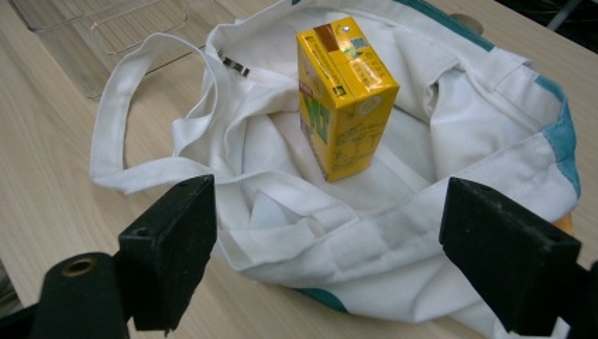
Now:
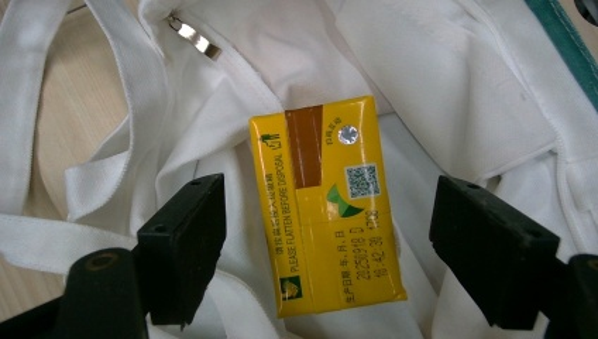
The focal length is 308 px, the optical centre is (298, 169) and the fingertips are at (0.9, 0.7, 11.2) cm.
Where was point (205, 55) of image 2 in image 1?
[240, 75]
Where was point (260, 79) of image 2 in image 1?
[280, 74]
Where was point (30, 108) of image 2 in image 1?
[121, 128]
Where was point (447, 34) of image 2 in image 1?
[382, 35]
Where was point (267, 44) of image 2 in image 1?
[277, 64]
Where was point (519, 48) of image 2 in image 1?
[420, 29]
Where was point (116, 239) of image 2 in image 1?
[205, 168]
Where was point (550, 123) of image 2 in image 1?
[450, 51]
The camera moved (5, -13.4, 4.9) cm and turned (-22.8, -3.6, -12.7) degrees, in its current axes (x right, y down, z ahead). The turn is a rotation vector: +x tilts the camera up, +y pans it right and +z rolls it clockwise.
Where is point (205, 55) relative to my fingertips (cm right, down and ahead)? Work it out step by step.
Match in image 1: (240, 75)
Lens distortion: small
With the camera's turn undone = (240, 75) rotated by (22.8, 3.6, 12.7) degrees = (291, -97)
Shift in y = -97 - 55 = -152 px
Pixels from centre = -97 - 169 = -266 px
Depth = (focal length · move down - pixels from centre · move ahead) / shift = (308 · (-13.4) - (-266) · 4.9) / (-152) = (-4127.2 - (-1303.4)) / (-152) = -2823.8 / (-152) = 18.6 cm
Right of the camera = (x - centre x) · depth / focal length = (205 - 298) · 18.6 / 308 = -5.6 cm
Down from the camera = (y - centre y) · depth / focal length = (55 - 169) · 18.6 / 308 = -6.9 cm
From the fingertips = (right, down, depth) - fingertips = (-5.6, -6.9, 18.6) - (0.9, 0.7, 11.2) = (-6.5, -7.6, 7.4) cm
Between the fingers? no
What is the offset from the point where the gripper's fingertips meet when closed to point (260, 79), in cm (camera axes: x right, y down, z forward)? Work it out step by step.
Match in image 1: (280, 74)
Lens distortion: small
With the camera's turn undone = (280, 74) rotated by (22.8, 3.6, 12.7) degrees = (340, -88)
Shift in y = -88 - 79 = -167 px
Pixels from centre = -88 - 169 = -257 px
Depth = (focal length · move down - pixels from centre · move ahead) / shift = (308 · (-13.4) - (-257) · 4.9) / (-167) = (-4127.2 - (-1259.3)) / (-167) = -2867.9 / (-167) = 17.2 cm
Right of the camera = (x - centre x) · depth / focal length = (260 - 298) · 17.2 / 308 = -2.1 cm
Down from the camera = (y - centre y) · depth / focal length = (79 - 169) · 17.2 / 308 = -5.0 cm
From the fingertips = (right, down, depth) - fingertips = (-2.1, -5.0, 17.2) - (0.9, 0.7, 11.2) = (-3.0, -5.7, 6.0) cm
Between the fingers? no
